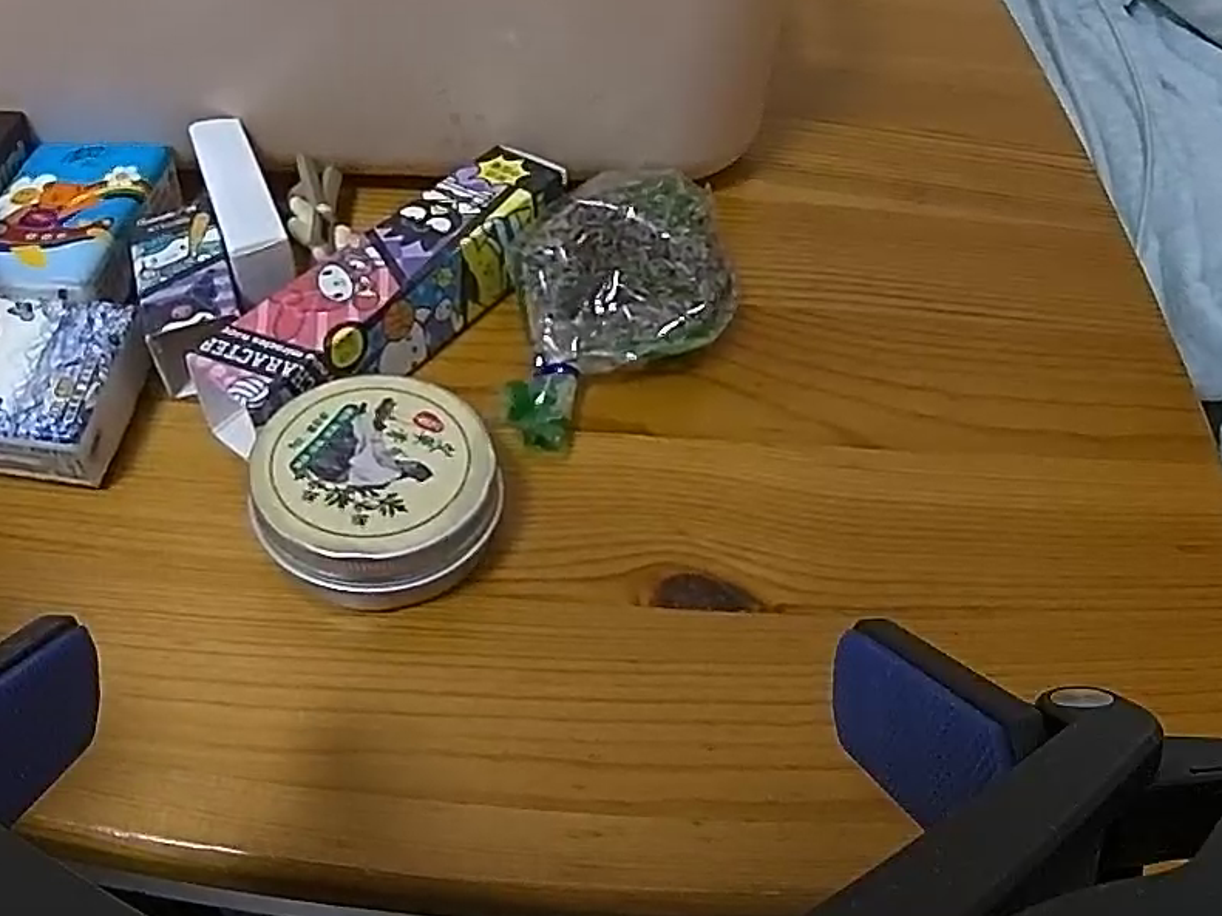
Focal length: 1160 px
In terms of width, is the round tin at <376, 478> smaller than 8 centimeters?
yes
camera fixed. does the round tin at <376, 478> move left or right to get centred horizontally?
right
